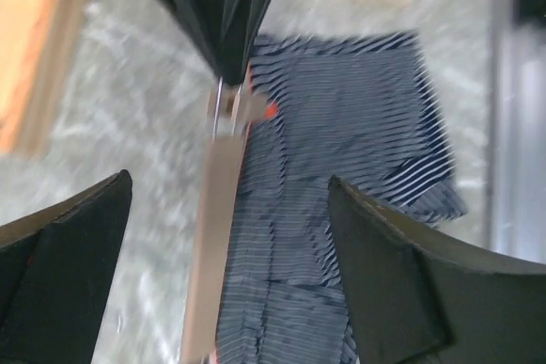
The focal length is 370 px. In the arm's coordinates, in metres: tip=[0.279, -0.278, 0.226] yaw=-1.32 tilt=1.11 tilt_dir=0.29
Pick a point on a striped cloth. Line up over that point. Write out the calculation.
Striped cloth: at (359, 119)
Going straight down, the gripper lands at: (254, 209)
Offset right in the picture ≈ 0.104 m
Offset up in the picture ≈ 0.090 m
Picture right, in the arm's axes = (cos(yaw), sin(yaw)) = (cos(-1.32), sin(-1.32)) = (0.248, -0.969)
Picture up, in the arm's axes = (-sin(yaw), cos(yaw)) = (0.969, 0.248)
Move = offset right × picture right + offset up × picture up = 0.104 × (0.248, -0.969) + 0.090 × (0.969, 0.248) = (0.113, -0.078) m
Goal = tip + move = (0.279, -0.278) + (0.113, -0.078) = (0.392, -0.356) m
Distance to move = √(0.113² + (-0.078)²) = 0.137 m
Lined up to begin with (within 0.02 m)? 0.137 ≥ 0.02, so no
